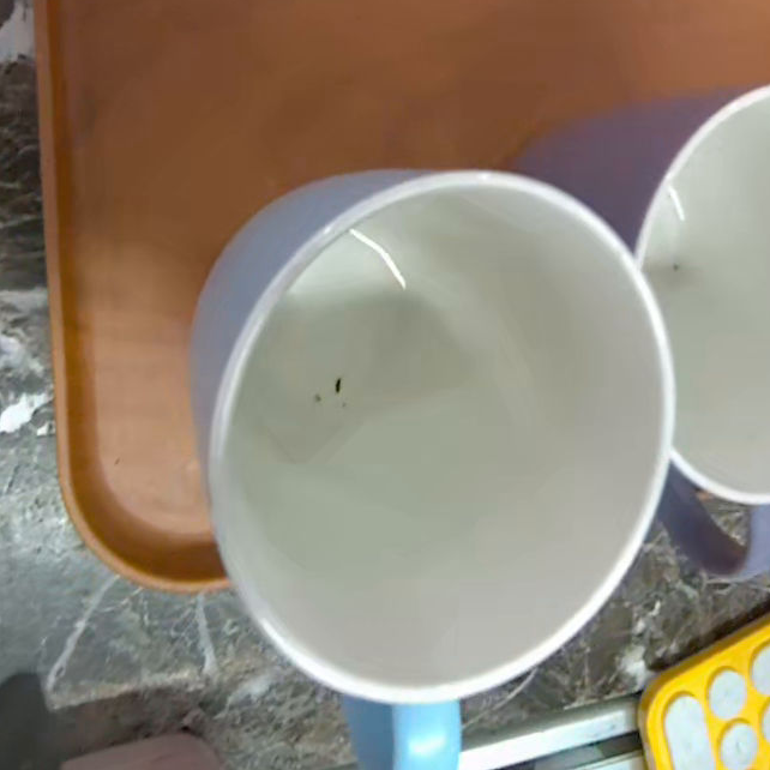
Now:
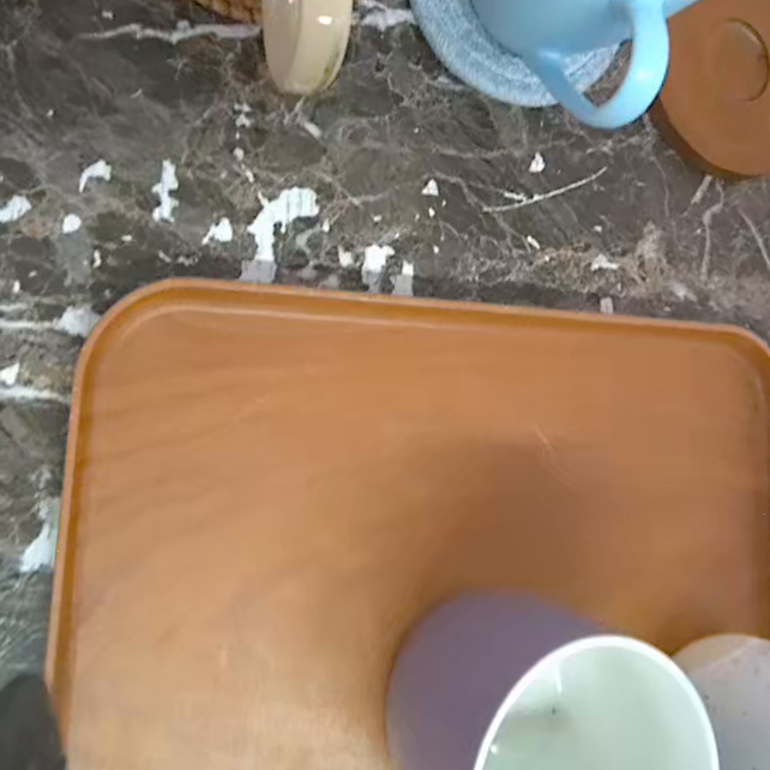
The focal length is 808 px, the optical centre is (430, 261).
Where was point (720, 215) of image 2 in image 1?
out of view
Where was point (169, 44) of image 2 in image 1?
out of view
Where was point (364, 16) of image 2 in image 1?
out of view
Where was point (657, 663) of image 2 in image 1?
out of view
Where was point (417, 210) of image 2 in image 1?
out of view
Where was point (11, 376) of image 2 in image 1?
out of view
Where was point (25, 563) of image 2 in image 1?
out of view
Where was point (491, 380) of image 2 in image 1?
out of view
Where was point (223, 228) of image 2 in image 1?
out of view
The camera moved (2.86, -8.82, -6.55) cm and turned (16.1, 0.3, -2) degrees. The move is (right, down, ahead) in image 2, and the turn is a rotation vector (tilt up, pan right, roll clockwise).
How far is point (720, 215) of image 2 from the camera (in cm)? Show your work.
In image 1: out of view, so can't triangulate
Depth ≈ 39.0 cm
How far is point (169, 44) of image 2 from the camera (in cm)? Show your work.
In image 1: out of view, so can't triangulate
Depth ≈ 30.3 cm
